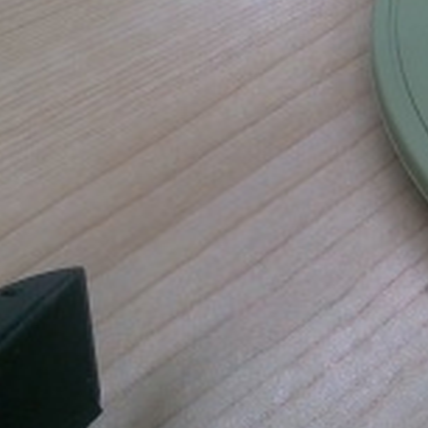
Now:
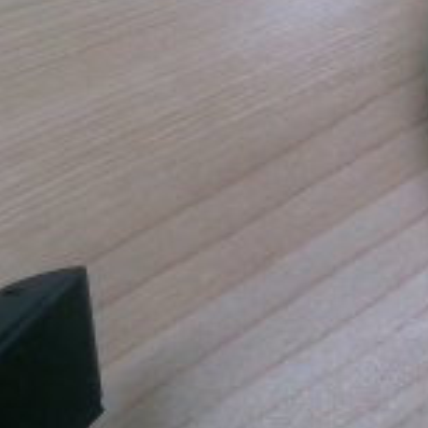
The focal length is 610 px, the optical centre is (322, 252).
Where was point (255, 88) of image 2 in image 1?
[166, 58]
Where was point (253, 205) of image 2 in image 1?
[164, 168]
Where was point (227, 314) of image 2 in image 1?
[141, 269]
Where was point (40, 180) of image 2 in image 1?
out of view
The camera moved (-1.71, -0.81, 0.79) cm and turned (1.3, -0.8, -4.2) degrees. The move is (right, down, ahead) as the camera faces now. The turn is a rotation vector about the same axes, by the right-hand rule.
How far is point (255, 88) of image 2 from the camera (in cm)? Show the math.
Match in image 1: (166, 58)
Lens distortion: small
With the camera's turn undone = (166, 58) rotated by (-1.3, 0.8, 4.2) degrees = (190, 63)
Disparity in x = 190 - 255 = -65 px
Pixels from centre = 190 - 322 = -132 px
Depth = (focal length * move right - pixels from centre * move ahead) / disparity = (610 * (-1.71) - (-132) * 0.79) / (-65) = (-1043.1 - (-104.28)) / (-65) = -938.82 / (-65) = 14.4 cm
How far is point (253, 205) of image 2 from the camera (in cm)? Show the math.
Match in image 1: (164, 168)
Lens distortion: small
With the camera's turn undone = (164, 168) rotated by (-1.3, 0.8, 4.2) degrees = (180, 171)
Disparity in x = 180 - 253 = -73 px
Pixels from centre = 180 - 322 = -142 px
Depth = (focal length * move right - pixels from centre * move ahead) / disparity = (610 * (-1.71) - (-142) * 0.79) / (-73) = (-1043.1 - (-112.18)) / (-73) = -930.92 / (-73) = 12.8 cm
